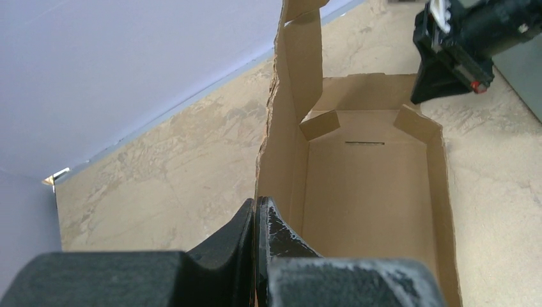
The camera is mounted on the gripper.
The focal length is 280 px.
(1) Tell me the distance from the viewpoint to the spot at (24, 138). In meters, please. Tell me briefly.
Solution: The spot at (24, 138) has a depth from the camera of 0.487 meters.
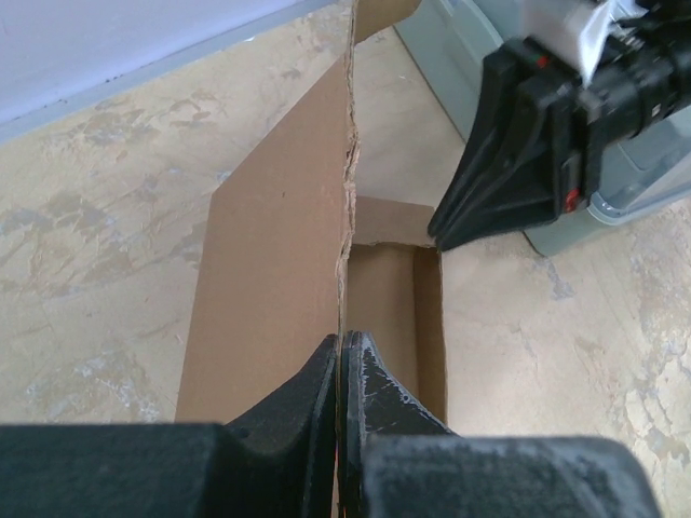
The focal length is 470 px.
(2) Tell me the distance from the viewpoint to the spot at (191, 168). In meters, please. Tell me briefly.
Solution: The spot at (191, 168) has a depth from the camera of 0.463 meters.
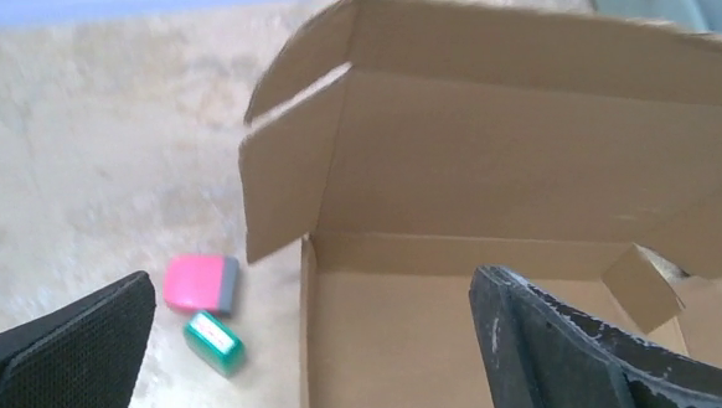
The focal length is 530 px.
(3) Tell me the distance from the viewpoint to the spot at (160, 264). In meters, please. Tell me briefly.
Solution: The spot at (160, 264) has a depth from the camera of 0.417 meters.
